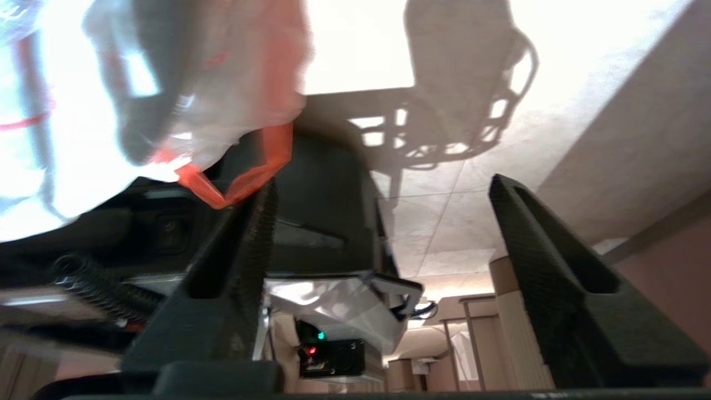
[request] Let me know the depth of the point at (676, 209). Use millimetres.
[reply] 762
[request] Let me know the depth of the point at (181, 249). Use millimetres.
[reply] 262
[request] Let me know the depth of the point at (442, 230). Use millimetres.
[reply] 794
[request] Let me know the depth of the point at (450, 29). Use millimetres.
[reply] 371
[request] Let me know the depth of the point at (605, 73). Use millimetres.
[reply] 432
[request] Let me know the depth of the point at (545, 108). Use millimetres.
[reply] 480
